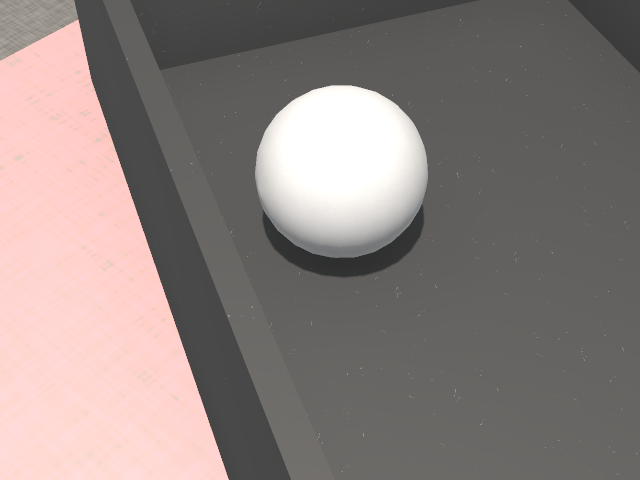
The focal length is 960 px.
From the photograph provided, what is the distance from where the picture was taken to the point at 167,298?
0.373 meters

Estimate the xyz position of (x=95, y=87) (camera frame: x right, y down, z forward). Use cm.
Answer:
(-10.7, -7.2, 45.9)

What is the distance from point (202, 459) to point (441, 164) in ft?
0.569

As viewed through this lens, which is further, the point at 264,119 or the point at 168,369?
the point at 264,119

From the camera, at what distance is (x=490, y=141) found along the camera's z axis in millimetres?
437

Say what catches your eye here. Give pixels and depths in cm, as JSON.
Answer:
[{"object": "ball", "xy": [341, 171], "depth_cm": 34.2}]

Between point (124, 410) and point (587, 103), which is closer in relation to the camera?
point (124, 410)

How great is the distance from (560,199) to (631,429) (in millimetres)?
114

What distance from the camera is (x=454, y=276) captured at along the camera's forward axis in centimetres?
38.2

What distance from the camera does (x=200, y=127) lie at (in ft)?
1.458

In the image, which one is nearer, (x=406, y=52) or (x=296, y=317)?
(x=296, y=317)

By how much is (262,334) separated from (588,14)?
1.154 ft

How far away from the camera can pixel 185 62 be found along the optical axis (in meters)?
0.476

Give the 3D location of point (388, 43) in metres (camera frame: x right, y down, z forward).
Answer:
(0.035, -0.100, 0.489)

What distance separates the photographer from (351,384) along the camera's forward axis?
0.347 metres

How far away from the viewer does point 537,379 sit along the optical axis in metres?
0.348

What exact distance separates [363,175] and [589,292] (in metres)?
0.105

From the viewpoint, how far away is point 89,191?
1.377 feet
